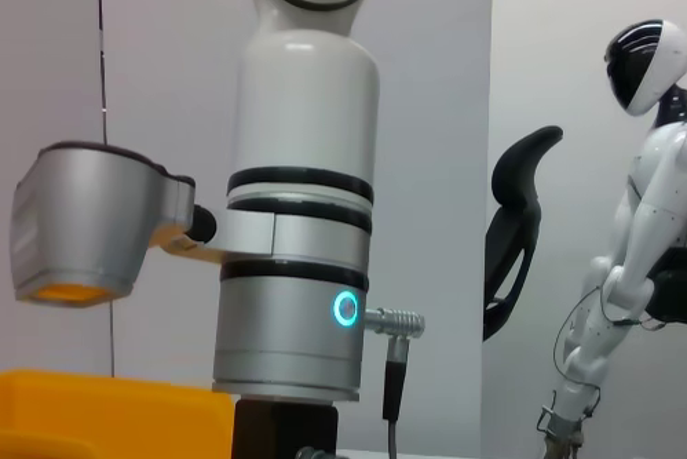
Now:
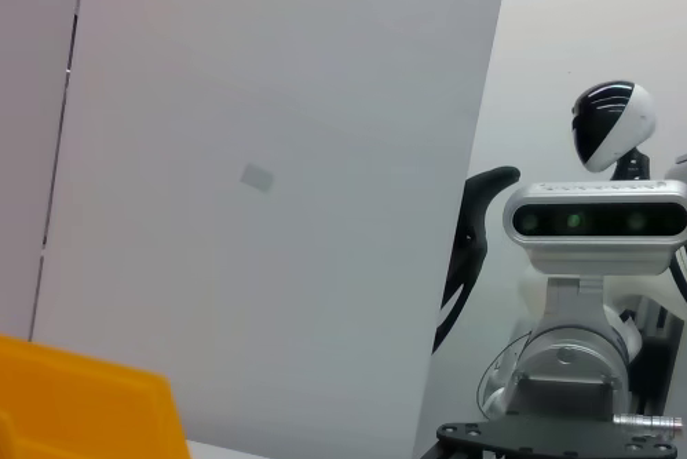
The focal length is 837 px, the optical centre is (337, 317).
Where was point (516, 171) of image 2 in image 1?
[558, 129]
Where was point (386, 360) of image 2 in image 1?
[440, 340]
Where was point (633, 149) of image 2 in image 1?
[673, 86]
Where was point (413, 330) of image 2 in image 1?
[461, 307]
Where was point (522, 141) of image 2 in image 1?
[561, 97]
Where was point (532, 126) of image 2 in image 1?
[568, 80]
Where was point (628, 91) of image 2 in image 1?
[658, 29]
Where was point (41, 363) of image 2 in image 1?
[119, 394]
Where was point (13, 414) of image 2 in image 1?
[102, 443]
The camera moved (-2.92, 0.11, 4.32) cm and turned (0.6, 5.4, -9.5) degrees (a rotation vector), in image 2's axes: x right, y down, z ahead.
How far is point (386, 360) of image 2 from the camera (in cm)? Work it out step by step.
Match in image 1: (440, 340)
Lens distortion: small
Without the rotation = (440, 340) rotated by (-0.6, -5.4, 9.5) degrees = (355, 359)
Parallax in x = 355 - 386 = -31 px
Pixels from centre = 355 - 337 = 18 px
Depth = (focal length * move right - pixels from centre * move ahead) / parallax = (837 * (-2.92) - 18 * 4.32) / (-31) = (-2444.04 - 77.76) / (-31) = -2521.8 / (-31) = 81.3 cm
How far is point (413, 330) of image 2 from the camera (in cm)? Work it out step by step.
Match in image 1: (461, 307)
Lens distortion: small
Without the rotation = (461, 307) rotated by (-0.6, -5.4, 9.5) degrees = (381, 330)
Parallax in x = 381 - 413 = -32 px
Pixels from centre = 381 - 337 = 44 px
Depth = (focal length * move right - pixels from centre * move ahead) / parallax = (837 * (-2.92) - 44 * 4.32) / (-32) = (-2444.04 - 190.08) / (-32) = -2634.12 / (-32) = 82.3 cm
